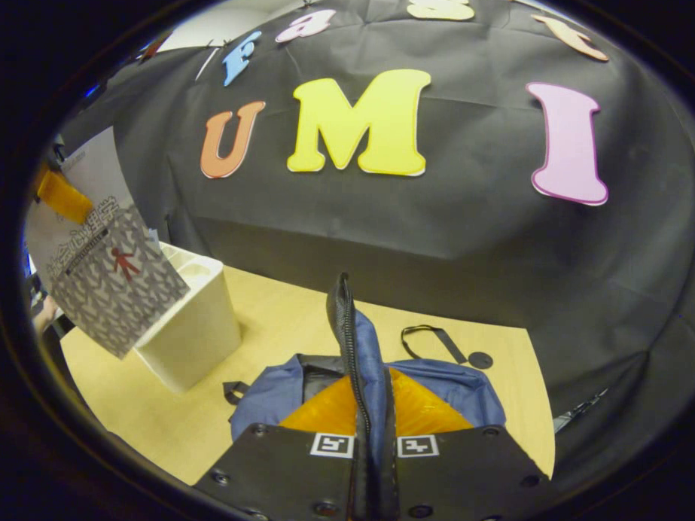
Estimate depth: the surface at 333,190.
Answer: 53.3 cm
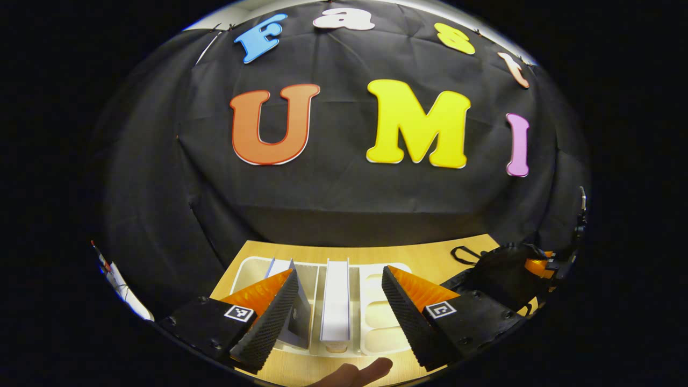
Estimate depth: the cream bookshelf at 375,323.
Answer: 20.5 cm
